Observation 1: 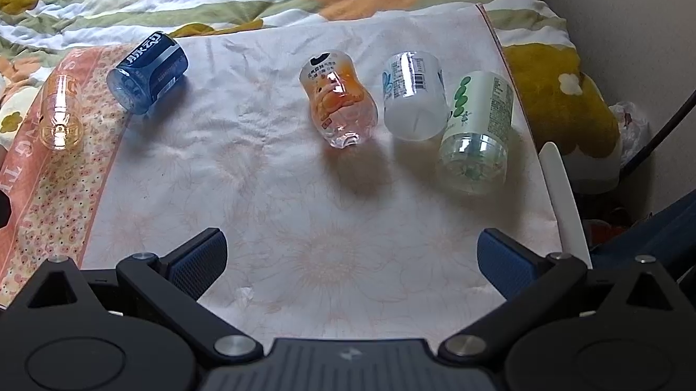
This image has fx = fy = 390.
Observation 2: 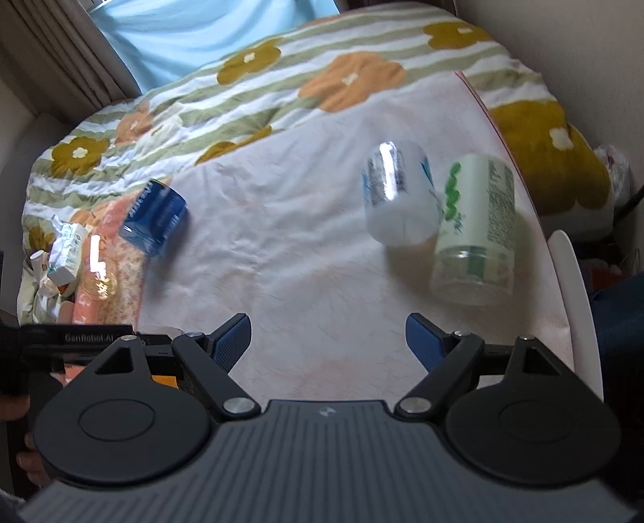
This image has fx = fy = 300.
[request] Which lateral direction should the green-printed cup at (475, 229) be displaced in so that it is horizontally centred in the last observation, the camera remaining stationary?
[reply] Left
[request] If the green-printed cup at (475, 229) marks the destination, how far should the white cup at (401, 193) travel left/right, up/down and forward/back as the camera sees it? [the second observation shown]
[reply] Right by 0.043 metres, down by 0.028 metres and back by 0.034 metres
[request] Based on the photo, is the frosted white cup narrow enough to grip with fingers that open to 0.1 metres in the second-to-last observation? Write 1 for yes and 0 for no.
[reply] 1
